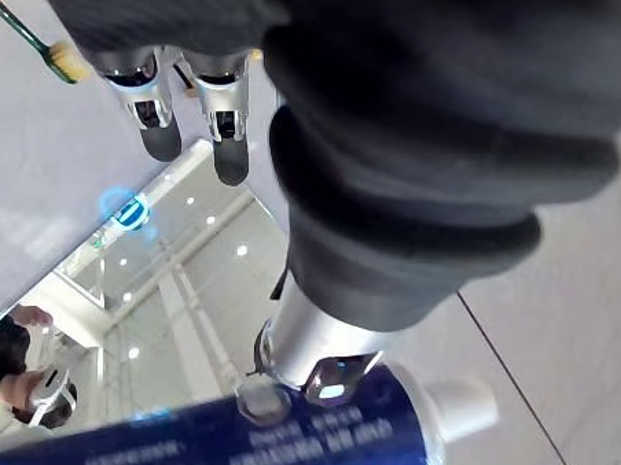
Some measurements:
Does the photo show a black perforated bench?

no

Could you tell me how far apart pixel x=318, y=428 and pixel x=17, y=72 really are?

22.4 inches

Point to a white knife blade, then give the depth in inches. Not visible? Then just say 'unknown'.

unknown

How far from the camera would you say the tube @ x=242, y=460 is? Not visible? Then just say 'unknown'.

4.8 inches

